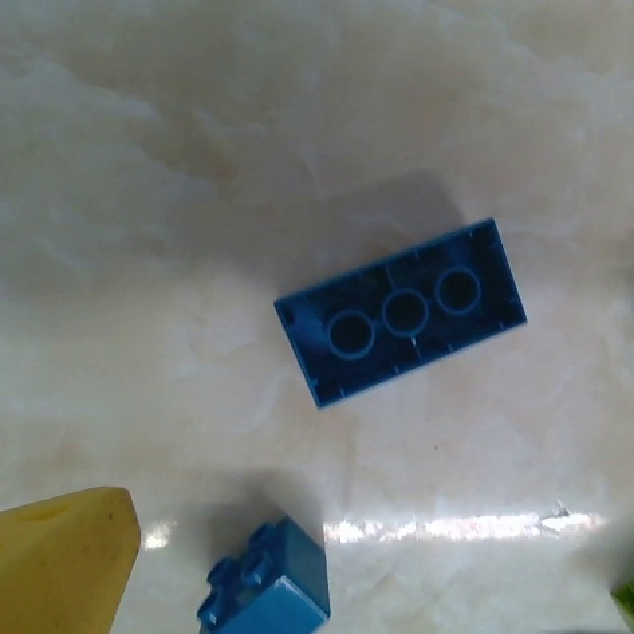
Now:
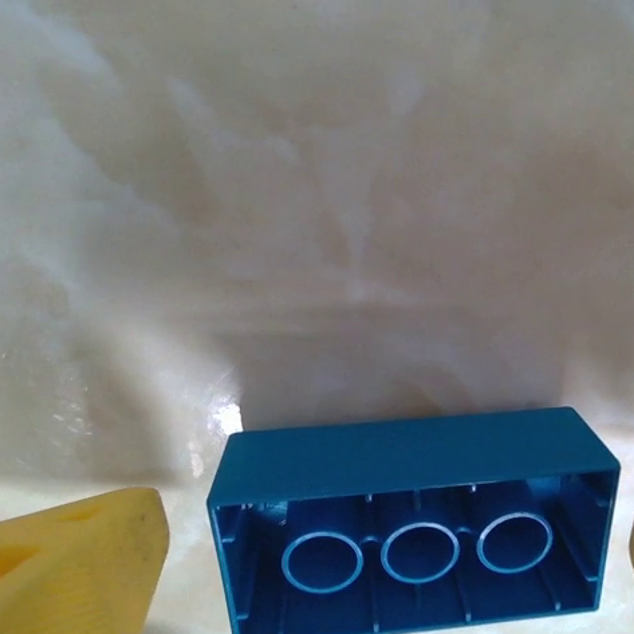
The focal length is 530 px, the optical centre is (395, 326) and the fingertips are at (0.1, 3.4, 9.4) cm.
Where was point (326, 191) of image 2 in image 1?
[288, 142]
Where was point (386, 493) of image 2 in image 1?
[370, 271]
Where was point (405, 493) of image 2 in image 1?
[381, 274]
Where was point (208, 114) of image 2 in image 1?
[215, 122]
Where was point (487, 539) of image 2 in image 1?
[440, 292]
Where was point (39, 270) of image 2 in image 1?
[148, 233]
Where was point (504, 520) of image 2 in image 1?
[445, 276]
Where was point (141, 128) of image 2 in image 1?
[183, 139]
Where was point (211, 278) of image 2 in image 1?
[241, 210]
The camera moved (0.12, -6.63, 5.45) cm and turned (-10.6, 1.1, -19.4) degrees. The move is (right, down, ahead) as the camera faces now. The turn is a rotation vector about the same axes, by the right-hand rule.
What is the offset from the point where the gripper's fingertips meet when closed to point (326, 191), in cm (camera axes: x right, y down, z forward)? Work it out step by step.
Match in image 1: (288, 142)
Lens distortion: small
With the camera's turn undone = (288, 142) rotated by (10.6, -1.1, 19.4) degrees = (358, -6)
Parallax in y = -6 - 191 = -197 px
Pixels from centre = -6 - 326 = -332 px
Depth = (focal length * move down - pixels from centre * move ahead) / parallax = (530 * (-6.63) - (-332) * 5.45) / (-197) = (-3513.9 - (-1809.4)) / (-197) = -1704.5 / (-197) = 8.7 cm
Right of the camera = (x - centre x) * depth / focal length = (326 - 395) * 8.7 / 530 = -1.1 cm
Down from the camera = (y - centre y) * depth / focal length = (191 - 326) * 8.7 / 530 = -2.2 cm
From the fingertips = (right, down, depth) - fingertips = (-1.1, -2.2, 8.7) - (0.1, 3.4, 9.4) = (-1.2, -5.6, -0.7) cm
Between the fingers? no
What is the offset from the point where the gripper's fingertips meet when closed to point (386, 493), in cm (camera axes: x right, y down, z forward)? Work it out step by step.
Match in image 1: (370, 271)
Lens distortion: small
With the camera's turn undone = (370, 271) rotated by (10.6, -1.1, 19.4) degrees = (396, 163)
Parallax in y = 163 - 493 = -330 px
Pixels from centre = 163 - 326 = -163 px
Depth = (focal length * move down - pixels from centre * move ahead) / parallax = (530 * (-6.63) - (-163) * 5.45) / (-330) = (-3513.9 - (-888.35)) / (-330) = -2625.55 / (-330) = 8.0 cm
Right of the camera = (x - centre x) * depth / focal length = (386 - 395) * 8.0 / 530 = -0.1 cm
Down from the camera = (y - centre y) * depth / focal length = (493 - 326) * 8.0 / 530 = 2.5 cm
From the fingertips = (right, down, depth) - fingertips = (-0.1, 2.5, 8.0) - (0.1, 3.4, 9.4) = (-0.2, -0.9, -1.4) cm
Between the fingers? maybe
